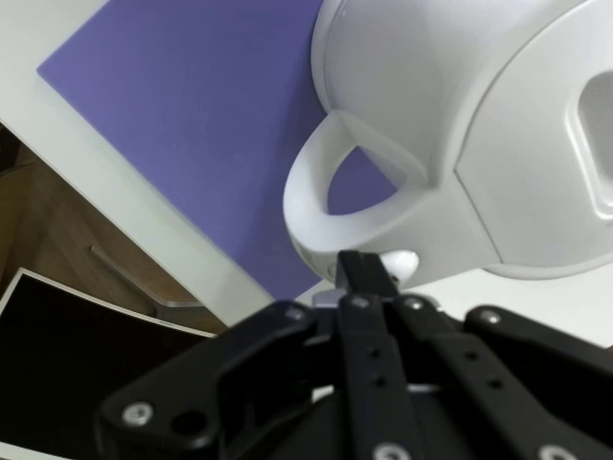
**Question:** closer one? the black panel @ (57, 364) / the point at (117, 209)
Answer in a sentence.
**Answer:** The point at (117, 209) is closer to the camera.

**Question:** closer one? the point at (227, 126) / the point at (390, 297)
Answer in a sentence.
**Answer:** The point at (390, 297) is closer to the camera.

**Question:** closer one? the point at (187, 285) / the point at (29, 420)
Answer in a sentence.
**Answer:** The point at (187, 285) is closer to the camera.

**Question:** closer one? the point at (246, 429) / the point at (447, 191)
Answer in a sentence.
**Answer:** The point at (246, 429) is closer to the camera.

